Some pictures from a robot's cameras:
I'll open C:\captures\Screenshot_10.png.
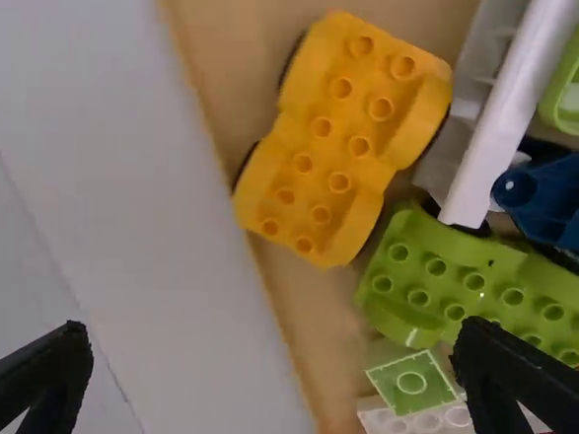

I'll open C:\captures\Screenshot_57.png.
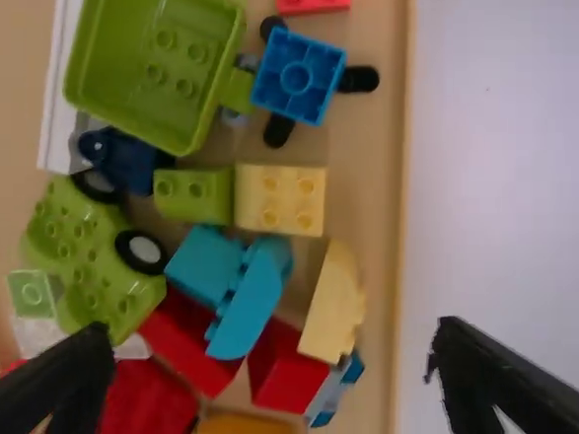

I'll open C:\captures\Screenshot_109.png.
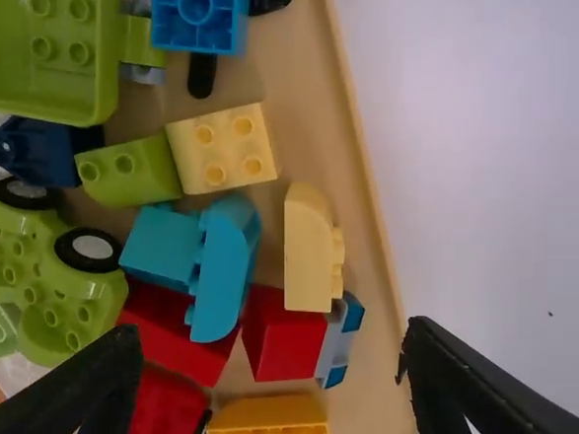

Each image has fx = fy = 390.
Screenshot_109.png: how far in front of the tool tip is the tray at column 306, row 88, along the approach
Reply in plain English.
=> Approximately 99 millimetres.
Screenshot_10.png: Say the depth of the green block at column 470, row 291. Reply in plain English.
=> Around 154 millimetres.
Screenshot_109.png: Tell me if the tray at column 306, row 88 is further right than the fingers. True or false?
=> true
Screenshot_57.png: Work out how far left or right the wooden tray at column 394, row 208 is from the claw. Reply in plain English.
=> Close to 59 millimetres right.
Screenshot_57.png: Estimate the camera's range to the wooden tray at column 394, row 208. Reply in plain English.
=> Approximately 186 millimetres.
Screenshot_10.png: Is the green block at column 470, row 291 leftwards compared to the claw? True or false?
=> false
